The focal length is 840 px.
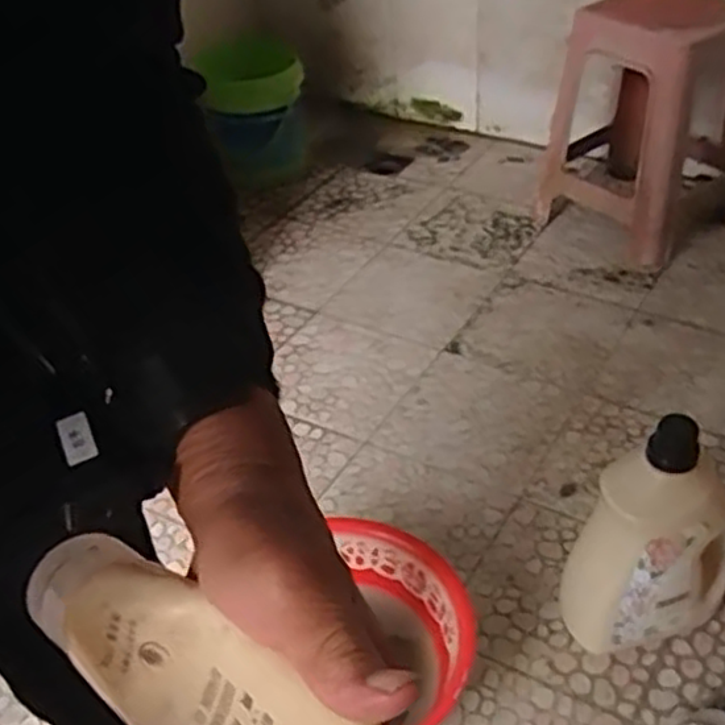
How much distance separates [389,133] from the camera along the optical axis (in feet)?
8.501

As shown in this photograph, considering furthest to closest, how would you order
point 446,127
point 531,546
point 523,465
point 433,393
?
1. point 446,127
2. point 433,393
3. point 523,465
4. point 531,546

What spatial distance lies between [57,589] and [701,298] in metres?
1.767

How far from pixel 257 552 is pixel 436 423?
4.359 ft

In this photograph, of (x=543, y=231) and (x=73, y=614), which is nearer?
(x=73, y=614)

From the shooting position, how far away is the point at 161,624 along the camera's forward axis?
1.019 ft

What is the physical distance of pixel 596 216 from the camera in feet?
6.533

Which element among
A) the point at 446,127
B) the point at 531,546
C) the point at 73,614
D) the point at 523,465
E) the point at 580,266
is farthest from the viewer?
the point at 446,127

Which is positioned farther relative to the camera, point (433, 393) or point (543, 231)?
point (543, 231)

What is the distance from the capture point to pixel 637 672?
111.8 cm

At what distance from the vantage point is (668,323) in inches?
68.54

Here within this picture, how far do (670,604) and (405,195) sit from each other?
1.487 meters

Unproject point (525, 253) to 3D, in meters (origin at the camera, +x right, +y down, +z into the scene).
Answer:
(0.382, -0.245, 2.007)

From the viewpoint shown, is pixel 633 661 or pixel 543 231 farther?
pixel 543 231

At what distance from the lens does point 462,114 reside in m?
2.524

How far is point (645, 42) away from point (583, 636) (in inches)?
47.11

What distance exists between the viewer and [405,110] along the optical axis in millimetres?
2605

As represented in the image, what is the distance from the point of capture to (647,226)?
1.911m

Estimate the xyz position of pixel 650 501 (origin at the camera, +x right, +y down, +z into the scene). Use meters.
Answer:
(0.343, 0.166, 0.966)

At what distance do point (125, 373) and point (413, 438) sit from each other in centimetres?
123.1

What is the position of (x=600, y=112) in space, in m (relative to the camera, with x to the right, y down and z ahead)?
(0.598, -0.610, 2.186)

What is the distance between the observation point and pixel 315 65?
2635 millimetres

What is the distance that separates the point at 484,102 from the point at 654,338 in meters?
1.048
